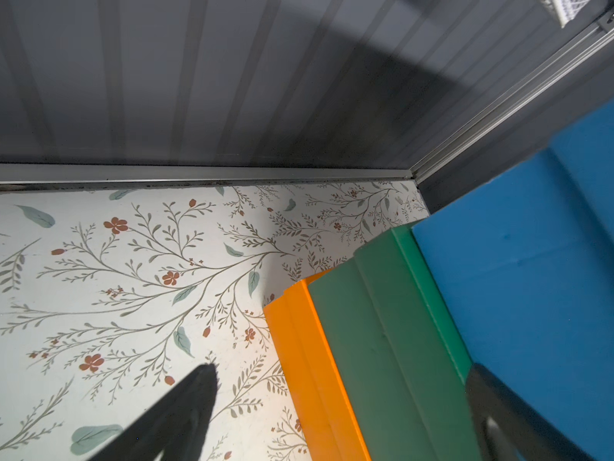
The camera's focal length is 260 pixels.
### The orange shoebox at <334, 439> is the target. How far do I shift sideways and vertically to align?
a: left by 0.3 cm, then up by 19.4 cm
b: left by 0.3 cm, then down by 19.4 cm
b: left by 0.3 cm, then down by 19.4 cm

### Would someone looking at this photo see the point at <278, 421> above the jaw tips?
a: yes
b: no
b: no

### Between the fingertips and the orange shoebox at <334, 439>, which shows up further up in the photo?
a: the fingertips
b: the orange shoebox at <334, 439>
a: the fingertips

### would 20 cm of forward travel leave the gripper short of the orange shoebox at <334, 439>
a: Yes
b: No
b: No

